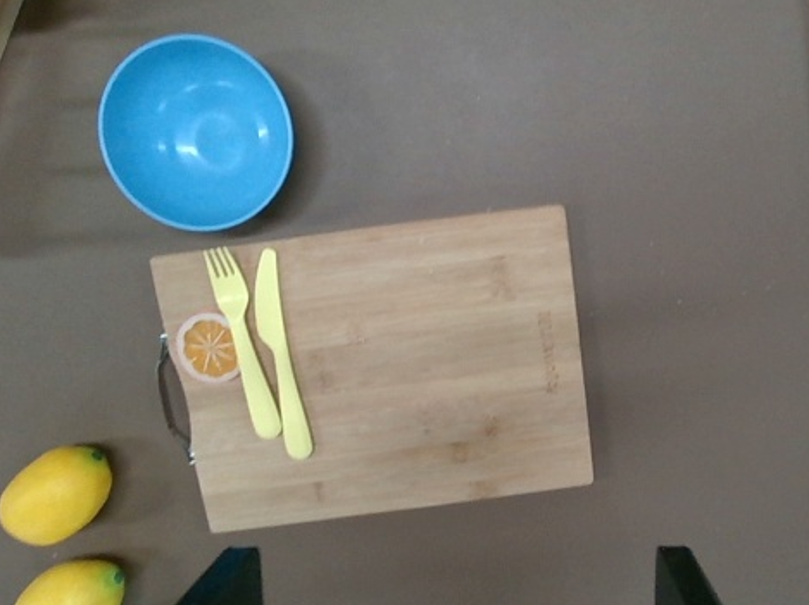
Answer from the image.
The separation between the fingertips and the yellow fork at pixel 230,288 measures 422 millimeters.
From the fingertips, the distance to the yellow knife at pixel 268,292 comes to 412 millimeters.
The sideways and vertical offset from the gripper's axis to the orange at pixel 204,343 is 229 millimeters left and 2 millimeters up.
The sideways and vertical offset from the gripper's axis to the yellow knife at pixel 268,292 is 176 millimeters left and 43 millimeters up.
